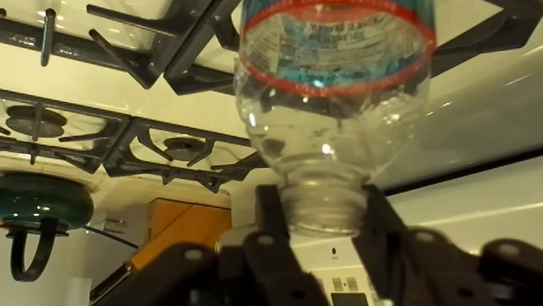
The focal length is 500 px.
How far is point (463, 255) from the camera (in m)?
0.121
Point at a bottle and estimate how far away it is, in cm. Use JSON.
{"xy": [337, 31], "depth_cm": 14.3}
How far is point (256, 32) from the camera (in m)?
0.154
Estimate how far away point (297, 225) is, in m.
0.136
